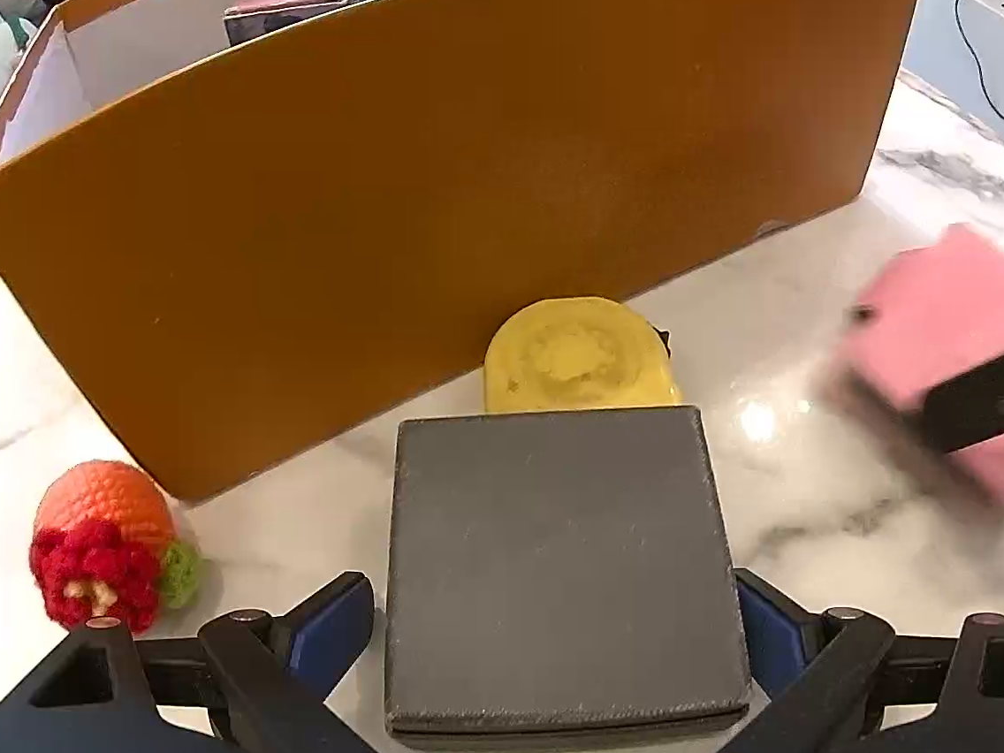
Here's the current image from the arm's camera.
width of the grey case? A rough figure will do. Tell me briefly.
Approximately 0.06 metres.
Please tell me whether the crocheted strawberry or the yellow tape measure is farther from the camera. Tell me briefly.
The yellow tape measure is more distant.
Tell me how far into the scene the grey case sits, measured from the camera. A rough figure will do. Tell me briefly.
It's 0.12 metres away.
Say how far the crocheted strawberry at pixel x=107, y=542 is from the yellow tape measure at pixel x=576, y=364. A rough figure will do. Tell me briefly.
My estimate is 0.12 metres.
